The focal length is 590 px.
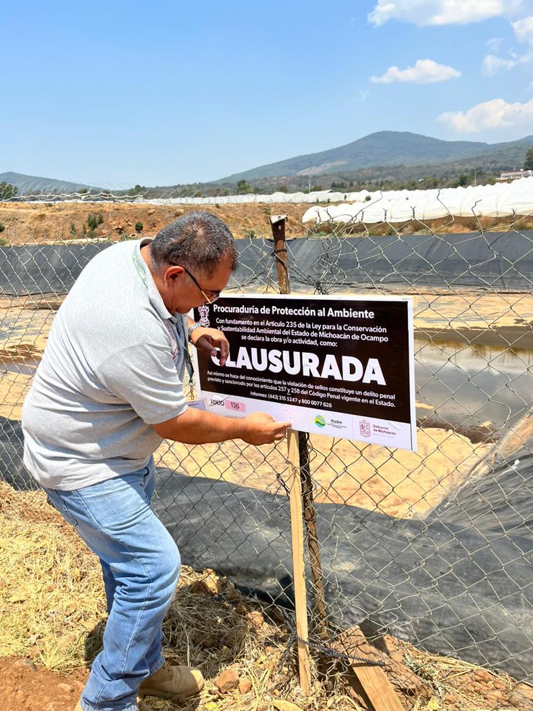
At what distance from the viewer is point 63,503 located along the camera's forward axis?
2.04 meters

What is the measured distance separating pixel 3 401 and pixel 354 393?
747 cm

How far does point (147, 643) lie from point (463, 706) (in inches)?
52.9

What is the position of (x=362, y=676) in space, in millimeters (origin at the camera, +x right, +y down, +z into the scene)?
(383, 1285, 2367)

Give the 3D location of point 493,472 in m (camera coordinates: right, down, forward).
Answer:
(1.80, 0.93, 4.73)

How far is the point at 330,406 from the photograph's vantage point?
2112 mm

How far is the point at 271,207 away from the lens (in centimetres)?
6147

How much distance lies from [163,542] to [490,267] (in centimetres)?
2064

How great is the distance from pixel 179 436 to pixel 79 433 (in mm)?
338

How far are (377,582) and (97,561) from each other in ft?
5.31

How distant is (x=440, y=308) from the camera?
18424 millimetres

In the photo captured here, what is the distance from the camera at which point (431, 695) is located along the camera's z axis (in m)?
2.46

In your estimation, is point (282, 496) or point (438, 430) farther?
point (438, 430)

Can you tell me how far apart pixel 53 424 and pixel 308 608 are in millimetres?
1444

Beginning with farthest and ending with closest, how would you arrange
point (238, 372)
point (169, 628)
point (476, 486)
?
point (476, 486), point (169, 628), point (238, 372)

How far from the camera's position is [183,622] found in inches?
112

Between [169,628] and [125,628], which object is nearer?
[125,628]

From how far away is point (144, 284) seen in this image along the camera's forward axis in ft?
6.00

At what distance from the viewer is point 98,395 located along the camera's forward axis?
185 cm

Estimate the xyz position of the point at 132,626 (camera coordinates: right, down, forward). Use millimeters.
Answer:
(-456, 921, 1981)

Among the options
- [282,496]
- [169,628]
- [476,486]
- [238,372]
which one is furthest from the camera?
[476,486]

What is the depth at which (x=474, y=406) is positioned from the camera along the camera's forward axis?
857cm

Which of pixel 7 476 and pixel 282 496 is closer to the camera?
pixel 282 496
